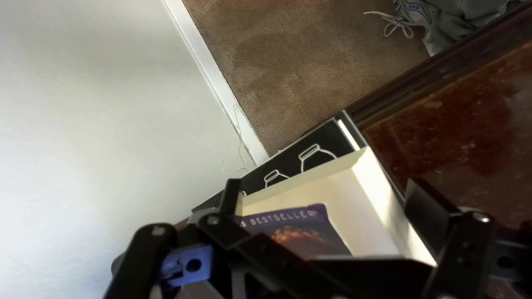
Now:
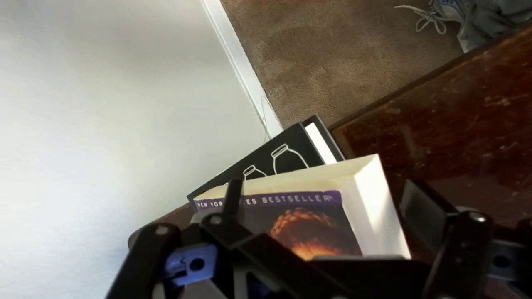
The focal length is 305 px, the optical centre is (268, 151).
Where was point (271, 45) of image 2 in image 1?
[242, 52]
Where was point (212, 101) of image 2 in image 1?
[184, 111]
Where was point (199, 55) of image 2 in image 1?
[168, 63]
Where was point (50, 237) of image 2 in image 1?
[12, 270]
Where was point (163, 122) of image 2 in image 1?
[135, 135]
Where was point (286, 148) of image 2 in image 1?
[317, 148]
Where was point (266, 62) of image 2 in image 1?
[237, 69]
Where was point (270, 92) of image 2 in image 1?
[242, 99]
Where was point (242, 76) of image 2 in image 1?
[213, 84]
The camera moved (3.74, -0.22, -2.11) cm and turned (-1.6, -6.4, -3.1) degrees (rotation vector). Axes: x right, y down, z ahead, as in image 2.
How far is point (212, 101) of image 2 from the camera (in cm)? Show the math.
In image 1: (184, 111)
Lens distortion: small
Without the rotation = (184, 111) rotated by (1.6, 6.4, 3.1) degrees = (222, 100)
Disparity in x = 222 - 212 = 10 px
Pixels from centre = 222 - 268 = -46 px
Depth = (focal length * move right - pixels from centre * move ahead) / disparity = (305 * 3.74 - (-46) * (-2.11)) / 10 = (1140.7 - 97.06) / 10 = 1043.64 / 10 = 104.4 cm
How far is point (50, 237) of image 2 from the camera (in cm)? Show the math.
In image 1: (12, 270)
Lens distortion: small
Without the rotation = (12, 270) rotated by (1.6, 6.4, 3.1) degrees = (62, 239)
Disparity in x = 62 - 50 = 12 px
Pixels from centre = 62 - 268 = -206 px
Depth = (focal length * move right - pixels from centre * move ahead) / disparity = (305 * 3.74 - (-206) * (-2.11)) / 12 = (1140.7 - 434.66) / 12 = 706.04 / 12 = 58.8 cm
